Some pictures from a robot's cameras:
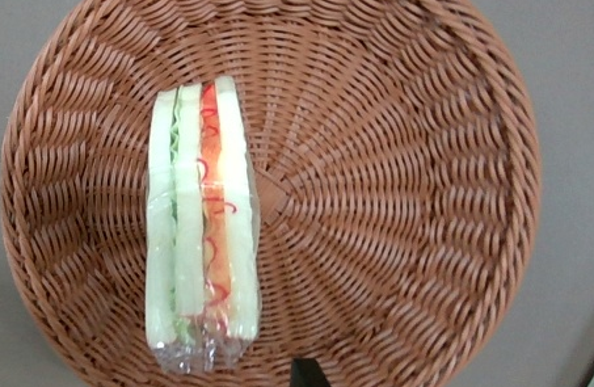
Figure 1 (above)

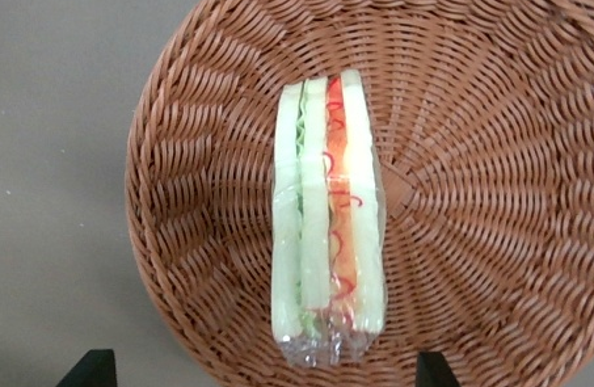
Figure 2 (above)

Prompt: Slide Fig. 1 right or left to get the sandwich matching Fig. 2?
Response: right

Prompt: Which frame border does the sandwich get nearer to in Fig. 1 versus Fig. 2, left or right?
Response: left

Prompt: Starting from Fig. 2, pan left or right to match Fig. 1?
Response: right

